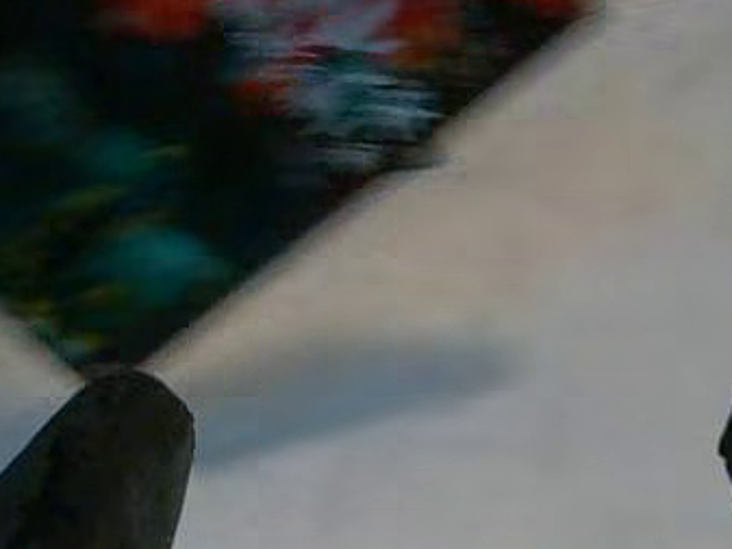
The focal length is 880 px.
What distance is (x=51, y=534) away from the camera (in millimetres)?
70

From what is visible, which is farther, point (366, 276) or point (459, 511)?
point (366, 276)

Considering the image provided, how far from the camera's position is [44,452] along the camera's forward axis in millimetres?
78

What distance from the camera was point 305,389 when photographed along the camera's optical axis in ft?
1.13

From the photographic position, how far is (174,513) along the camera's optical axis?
9.6 cm

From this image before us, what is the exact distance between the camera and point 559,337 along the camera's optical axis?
0.38 m

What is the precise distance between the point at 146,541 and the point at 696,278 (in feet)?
1.25

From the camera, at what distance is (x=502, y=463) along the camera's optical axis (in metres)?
0.32

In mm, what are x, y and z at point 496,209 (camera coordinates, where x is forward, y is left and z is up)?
(455, -67, 33)

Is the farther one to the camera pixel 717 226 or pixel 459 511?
pixel 717 226

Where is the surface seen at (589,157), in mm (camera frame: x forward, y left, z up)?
(504, -127, 66)

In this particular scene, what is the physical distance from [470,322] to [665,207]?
0.503 ft

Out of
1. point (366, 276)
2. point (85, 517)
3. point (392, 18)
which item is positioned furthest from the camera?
point (366, 276)

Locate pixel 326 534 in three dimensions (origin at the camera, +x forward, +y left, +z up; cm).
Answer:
(29.2, 1.3, -8.9)

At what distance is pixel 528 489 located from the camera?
1.026 ft

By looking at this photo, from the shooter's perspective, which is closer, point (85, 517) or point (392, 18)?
point (85, 517)

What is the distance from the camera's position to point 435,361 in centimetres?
36.2

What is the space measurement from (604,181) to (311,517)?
276 millimetres

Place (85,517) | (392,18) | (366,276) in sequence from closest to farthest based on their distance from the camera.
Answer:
(85,517) → (392,18) → (366,276)

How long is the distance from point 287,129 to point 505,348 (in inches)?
6.20

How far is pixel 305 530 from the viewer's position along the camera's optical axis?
29.3 centimetres

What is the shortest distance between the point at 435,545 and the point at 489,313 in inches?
4.97

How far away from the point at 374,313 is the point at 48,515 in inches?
12.31
